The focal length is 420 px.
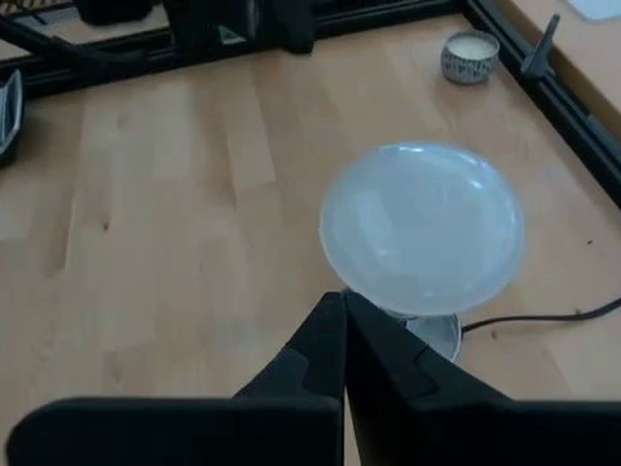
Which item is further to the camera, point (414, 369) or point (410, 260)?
point (410, 260)

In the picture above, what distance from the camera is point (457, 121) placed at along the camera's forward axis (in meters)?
0.46

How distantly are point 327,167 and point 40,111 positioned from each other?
1.231 ft

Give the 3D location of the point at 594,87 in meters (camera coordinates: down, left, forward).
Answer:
(-0.162, -0.316, 0.475)

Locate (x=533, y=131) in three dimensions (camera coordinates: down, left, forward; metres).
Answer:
(-0.106, -0.232, 0.444)

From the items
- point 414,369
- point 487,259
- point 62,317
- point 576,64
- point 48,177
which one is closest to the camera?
point 414,369

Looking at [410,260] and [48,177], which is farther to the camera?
[48,177]

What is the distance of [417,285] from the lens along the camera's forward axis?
0.23 metres

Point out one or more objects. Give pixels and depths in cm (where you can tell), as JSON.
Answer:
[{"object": "small round tin", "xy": [471, 53], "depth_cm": 47.0}, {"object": "dome", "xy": [422, 227]}, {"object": "thin black cord", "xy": [615, 304]}]

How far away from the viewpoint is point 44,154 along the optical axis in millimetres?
475

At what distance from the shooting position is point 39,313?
0.36m

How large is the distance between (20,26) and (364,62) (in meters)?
0.40

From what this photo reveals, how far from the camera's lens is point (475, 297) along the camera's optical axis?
226 millimetres

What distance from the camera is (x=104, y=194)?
43.6cm

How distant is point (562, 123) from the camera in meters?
0.43

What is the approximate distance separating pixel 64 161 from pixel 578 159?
545 millimetres

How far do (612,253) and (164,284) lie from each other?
1.271 feet

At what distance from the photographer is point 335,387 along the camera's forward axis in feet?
0.20
